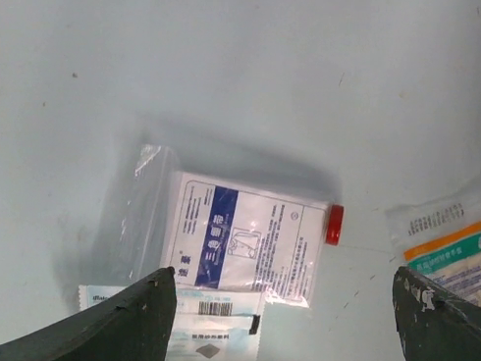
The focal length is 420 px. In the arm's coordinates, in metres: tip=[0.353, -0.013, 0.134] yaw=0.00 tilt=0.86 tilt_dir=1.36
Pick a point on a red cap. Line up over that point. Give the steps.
Red cap: at (337, 210)
Spot straight below the gripper: (244, 252)
Offset right in the picture: about 0.059 m
Offset up in the picture: about 0.024 m
Picture right, in the arm's axes = (cos(yaw), sin(yaw)) = (cos(0.00), sin(0.00)) = (1.000, 0.000)
Picture up, in the arm's axes = (-sin(yaw), cos(yaw)) = (0.000, 1.000)
Move = offset right * picture right + offset up * picture up = 0.059 * (1.000, 0.000) + 0.024 * (0.000, 1.000) = (0.059, 0.024) m
New position = tip + move = (0.353, -0.013) + (0.059, 0.024) = (0.412, 0.011) m
Length of the move = sqrt(0.059^2 + 0.024^2) = 0.064 m
Lined up already (within 0.02 m)? 0.064 >= 0.02, so no
